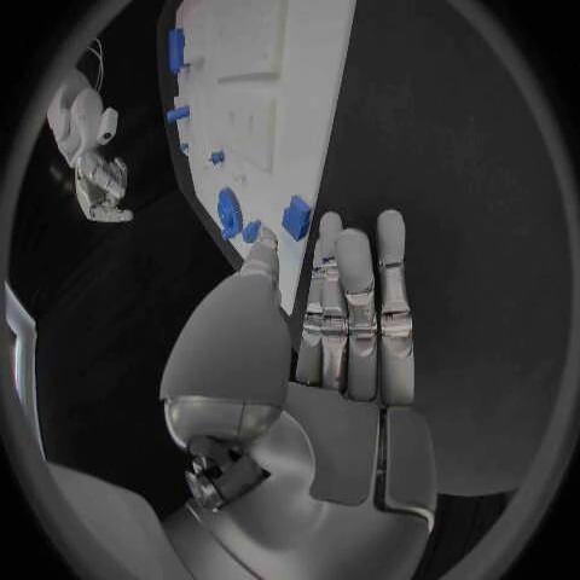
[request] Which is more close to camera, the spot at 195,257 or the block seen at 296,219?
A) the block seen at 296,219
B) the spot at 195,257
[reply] A
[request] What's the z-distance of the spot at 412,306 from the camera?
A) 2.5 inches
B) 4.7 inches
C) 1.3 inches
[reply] B
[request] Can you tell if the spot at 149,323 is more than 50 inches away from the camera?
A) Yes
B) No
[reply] B
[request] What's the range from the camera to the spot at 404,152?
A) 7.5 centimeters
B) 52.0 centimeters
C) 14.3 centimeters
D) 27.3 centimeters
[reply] A
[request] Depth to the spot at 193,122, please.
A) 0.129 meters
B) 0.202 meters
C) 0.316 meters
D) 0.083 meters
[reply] B
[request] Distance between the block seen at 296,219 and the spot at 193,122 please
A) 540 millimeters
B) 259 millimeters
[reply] B
